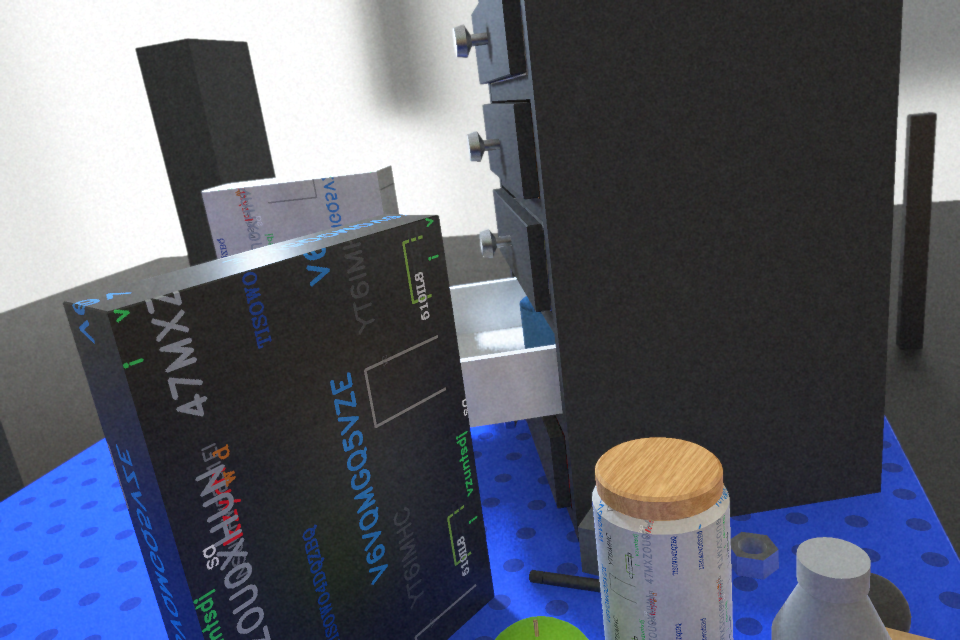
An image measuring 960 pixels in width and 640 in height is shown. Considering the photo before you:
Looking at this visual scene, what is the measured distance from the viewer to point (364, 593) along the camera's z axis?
17.48 inches

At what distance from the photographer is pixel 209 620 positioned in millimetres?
365

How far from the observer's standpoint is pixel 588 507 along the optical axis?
590 mm

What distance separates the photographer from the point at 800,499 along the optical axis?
1.988ft

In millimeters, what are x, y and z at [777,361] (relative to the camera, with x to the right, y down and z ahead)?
(236, 33, 567)

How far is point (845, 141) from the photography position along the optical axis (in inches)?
20.49

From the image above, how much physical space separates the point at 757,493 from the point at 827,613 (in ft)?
0.97

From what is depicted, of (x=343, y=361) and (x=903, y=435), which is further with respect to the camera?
(x=903, y=435)

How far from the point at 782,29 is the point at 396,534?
1.413 feet

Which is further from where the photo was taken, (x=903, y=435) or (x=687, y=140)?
(x=903, y=435)

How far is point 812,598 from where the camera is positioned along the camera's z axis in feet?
1.05

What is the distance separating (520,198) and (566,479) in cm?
25.3

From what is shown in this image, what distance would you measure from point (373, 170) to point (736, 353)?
372 mm

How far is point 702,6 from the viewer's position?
48.5 cm

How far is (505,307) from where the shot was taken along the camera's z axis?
81.2 centimetres

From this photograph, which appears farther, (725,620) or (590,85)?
(590,85)

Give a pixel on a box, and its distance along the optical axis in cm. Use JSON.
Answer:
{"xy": [296, 437], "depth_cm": 39.3}

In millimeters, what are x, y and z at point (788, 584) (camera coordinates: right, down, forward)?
(224, 192, 519)
